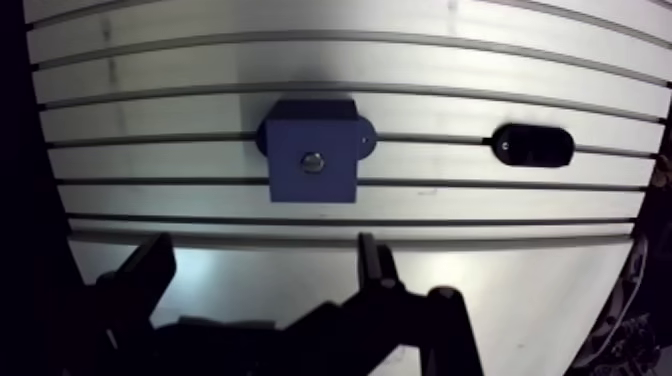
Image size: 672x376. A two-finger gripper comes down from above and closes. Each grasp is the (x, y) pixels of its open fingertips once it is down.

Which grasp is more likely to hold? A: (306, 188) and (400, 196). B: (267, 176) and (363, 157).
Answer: B

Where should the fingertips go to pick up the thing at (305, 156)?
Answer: [[264, 150], [365, 150]]

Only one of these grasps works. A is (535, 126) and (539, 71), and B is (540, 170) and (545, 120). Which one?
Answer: B

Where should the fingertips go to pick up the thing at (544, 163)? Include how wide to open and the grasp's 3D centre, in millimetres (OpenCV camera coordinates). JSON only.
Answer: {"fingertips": [[529, 171], [541, 119]], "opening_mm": 62, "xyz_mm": [221, -57, 371]}

